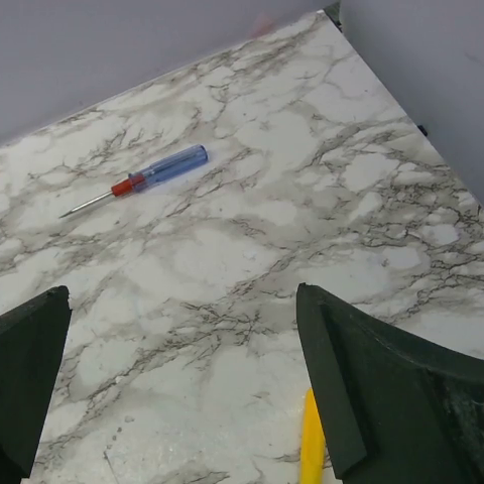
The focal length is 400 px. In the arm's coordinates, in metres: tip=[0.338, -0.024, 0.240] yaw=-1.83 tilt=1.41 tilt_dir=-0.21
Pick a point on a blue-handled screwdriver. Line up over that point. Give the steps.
Blue-handled screwdriver: pixel (193, 156)
Where the gripper would land: (264, 397)
Error right in the image ~ -0.056 m
Error up in the image ~ 0.265 m
Image right, in the arm's axes = (cos(yaw), sin(yaw)) = (cos(-1.83), sin(-1.83)) = (-0.256, -0.967)
Image up, in the arm's axes = (-sin(yaw), cos(yaw)) = (0.967, -0.256)
Move = error right * image right + error up * image up = -0.056 * (-0.256, -0.967) + 0.265 * (0.967, -0.256) = (0.271, -0.014) m
Target = tip + move = (0.338, -0.024) + (0.271, -0.014) = (0.609, -0.038) m
Distance to move = sqrt(0.271**2 + (-0.014)**2) = 0.271 m
Lined up before moving (within 0.02 m)? 0.271 >= 0.02, so no
